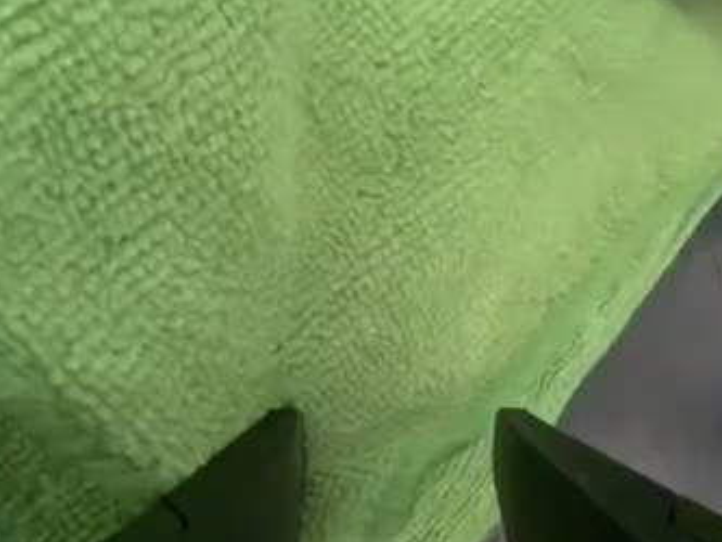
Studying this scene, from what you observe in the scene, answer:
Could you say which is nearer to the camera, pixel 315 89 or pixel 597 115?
pixel 315 89

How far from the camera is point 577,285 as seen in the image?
0.504ft

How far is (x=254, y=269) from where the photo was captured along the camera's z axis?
0.106 meters

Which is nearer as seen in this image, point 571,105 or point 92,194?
point 92,194

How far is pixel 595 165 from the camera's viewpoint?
0.520ft

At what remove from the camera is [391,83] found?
123 mm

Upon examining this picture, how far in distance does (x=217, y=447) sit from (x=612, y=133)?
11.4cm

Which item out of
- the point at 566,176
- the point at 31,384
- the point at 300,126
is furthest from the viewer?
the point at 566,176

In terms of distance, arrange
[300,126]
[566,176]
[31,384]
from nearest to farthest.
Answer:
[31,384] < [300,126] < [566,176]

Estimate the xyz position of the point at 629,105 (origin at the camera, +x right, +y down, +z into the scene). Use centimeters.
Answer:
(6.2, -3.8, 16.7)

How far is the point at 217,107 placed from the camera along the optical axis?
10.1 centimetres

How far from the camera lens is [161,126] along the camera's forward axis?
0.095 meters

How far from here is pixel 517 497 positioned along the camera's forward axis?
0.305 feet

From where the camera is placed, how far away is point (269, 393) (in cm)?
10.8

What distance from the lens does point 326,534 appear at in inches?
4.48

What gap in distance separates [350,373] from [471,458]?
33 millimetres

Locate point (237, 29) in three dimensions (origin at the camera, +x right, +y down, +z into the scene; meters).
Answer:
(-0.018, -0.035, 0.103)

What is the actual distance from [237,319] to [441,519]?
0.182 feet

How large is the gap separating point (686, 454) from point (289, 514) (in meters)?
0.124

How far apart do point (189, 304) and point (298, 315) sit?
0.020m

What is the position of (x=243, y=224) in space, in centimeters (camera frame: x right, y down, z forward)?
(-1.7, -0.7, 10.5)

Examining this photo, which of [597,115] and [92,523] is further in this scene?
[597,115]
